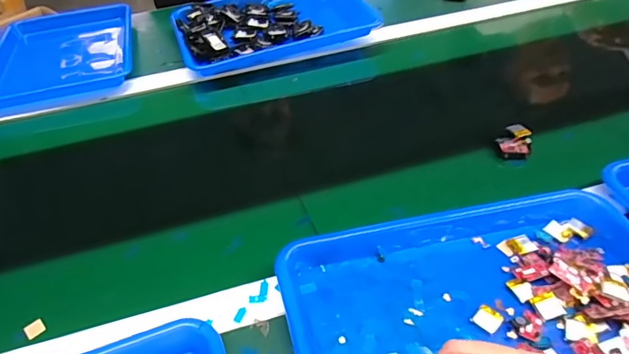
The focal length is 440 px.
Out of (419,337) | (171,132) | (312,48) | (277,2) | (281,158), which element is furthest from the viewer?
(281,158)

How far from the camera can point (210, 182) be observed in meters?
1.047

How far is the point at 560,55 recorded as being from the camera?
1.304m

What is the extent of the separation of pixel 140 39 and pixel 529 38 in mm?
1071

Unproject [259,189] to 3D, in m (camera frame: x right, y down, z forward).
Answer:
(-0.145, 0.032, 1.120)

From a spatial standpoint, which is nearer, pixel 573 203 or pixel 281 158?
pixel 573 203

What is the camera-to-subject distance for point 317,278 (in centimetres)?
42.1

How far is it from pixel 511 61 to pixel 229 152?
0.887 meters

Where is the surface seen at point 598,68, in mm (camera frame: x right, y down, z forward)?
(700, -271, 1203)

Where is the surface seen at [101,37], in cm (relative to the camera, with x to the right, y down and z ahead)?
(-40.8, -26.7, 79.9)

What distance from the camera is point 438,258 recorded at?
442 mm

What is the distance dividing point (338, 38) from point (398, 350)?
52.1 centimetres

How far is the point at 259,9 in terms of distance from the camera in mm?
793

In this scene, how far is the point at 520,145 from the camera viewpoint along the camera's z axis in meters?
0.557

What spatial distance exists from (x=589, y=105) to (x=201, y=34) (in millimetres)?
1059

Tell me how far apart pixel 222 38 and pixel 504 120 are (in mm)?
1077

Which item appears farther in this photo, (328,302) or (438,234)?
(438,234)

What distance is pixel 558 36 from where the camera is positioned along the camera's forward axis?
4.197 ft

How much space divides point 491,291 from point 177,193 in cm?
78.9

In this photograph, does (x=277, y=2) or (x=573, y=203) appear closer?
(x=573, y=203)

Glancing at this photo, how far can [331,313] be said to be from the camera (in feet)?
1.303

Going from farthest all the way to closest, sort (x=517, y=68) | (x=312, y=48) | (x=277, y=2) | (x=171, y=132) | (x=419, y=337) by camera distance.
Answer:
1. (x=517, y=68)
2. (x=171, y=132)
3. (x=277, y=2)
4. (x=312, y=48)
5. (x=419, y=337)

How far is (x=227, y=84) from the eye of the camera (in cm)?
69.0
